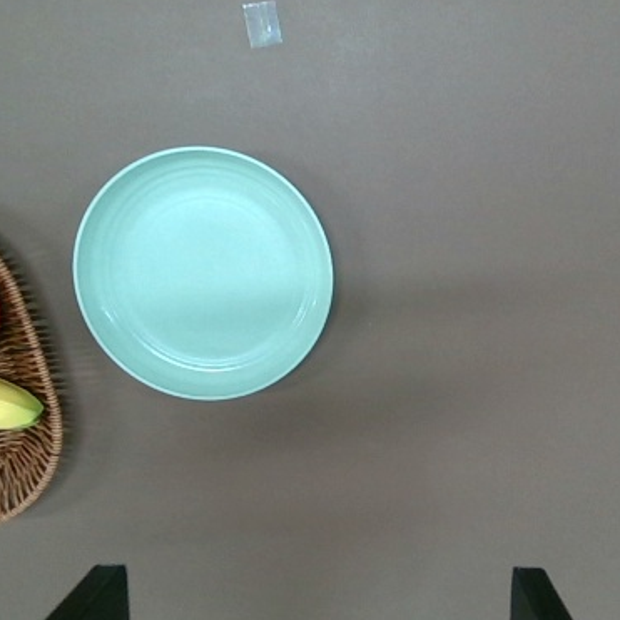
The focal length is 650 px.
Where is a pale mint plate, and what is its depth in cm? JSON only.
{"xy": [203, 258], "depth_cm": 50.8}
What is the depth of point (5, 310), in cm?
49.4
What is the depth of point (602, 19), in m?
0.48
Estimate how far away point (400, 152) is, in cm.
50.0
